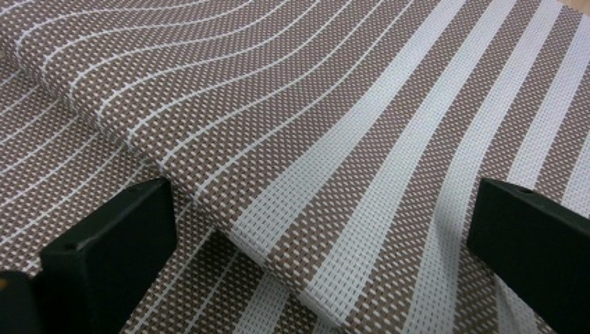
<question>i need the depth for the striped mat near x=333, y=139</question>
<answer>~10.7 cm</answer>
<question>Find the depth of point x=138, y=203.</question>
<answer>~6.7 cm</answer>
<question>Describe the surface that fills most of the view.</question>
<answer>Brown and whitish striped woven material</answer>
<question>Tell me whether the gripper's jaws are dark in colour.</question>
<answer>Yes, the gripper's jaws are dark.</answer>
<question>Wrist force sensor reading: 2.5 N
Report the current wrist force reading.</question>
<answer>2.5 N</answer>
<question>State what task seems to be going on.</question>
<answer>The gripper seems to be handling or folding a woven mat.</answer>
